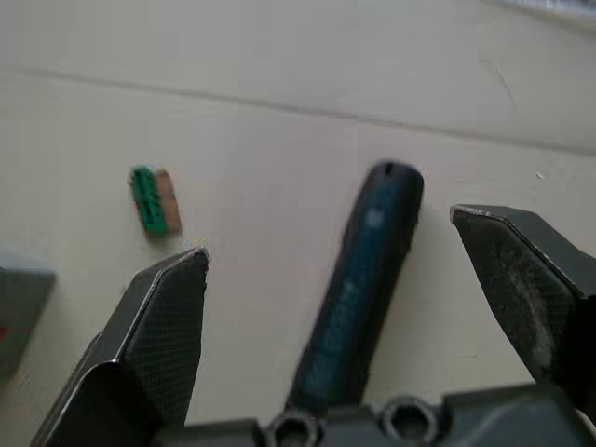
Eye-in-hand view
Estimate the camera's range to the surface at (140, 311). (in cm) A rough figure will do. I'd say 7 centimeters.
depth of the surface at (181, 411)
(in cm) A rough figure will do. Somewhere near 7 centimeters.
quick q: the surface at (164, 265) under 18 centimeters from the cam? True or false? True
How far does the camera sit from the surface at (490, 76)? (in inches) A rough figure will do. Somewhere near 8 inches.
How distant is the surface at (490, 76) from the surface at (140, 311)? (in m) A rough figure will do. I get 0.23 meters.
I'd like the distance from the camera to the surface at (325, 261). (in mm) Estimated at 202 millimeters.
